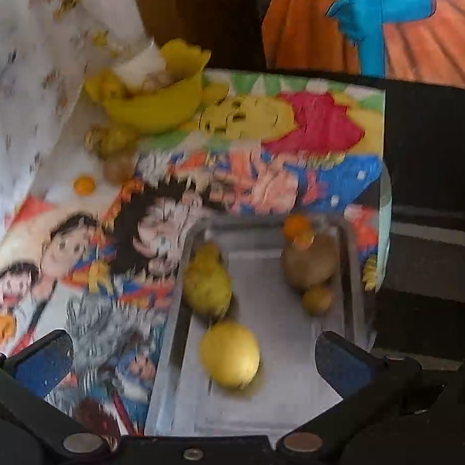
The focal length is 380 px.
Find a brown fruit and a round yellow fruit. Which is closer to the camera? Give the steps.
Brown fruit: pixel (310, 266), depth ≈ 36.0 cm
Round yellow fruit: pixel (229, 348), depth ≈ 32.1 cm
Compare the depths: 32.1 < 36.0
Answer: round yellow fruit
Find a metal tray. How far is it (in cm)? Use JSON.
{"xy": [288, 393], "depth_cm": 32.8}
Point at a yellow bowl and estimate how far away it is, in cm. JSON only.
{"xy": [165, 109], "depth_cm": 56.2}
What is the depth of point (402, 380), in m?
0.071
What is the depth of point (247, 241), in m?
0.445
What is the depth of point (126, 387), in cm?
35.5
